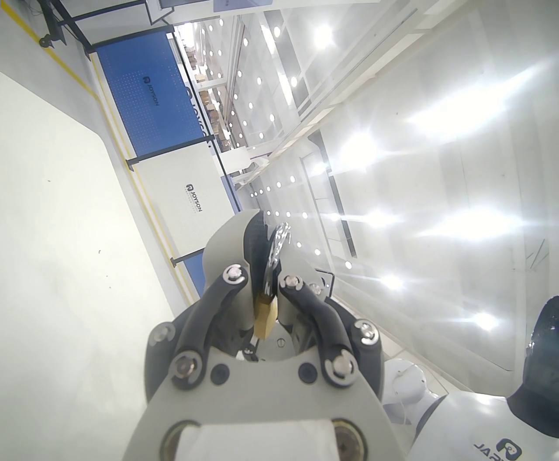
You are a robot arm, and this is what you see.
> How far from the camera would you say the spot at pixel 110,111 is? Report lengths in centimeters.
251.1
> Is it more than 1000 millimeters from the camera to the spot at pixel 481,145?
yes
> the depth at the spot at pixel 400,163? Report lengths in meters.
4.062
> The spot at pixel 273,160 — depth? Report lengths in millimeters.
7270
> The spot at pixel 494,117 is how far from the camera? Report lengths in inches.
107.8
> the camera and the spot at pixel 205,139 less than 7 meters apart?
yes
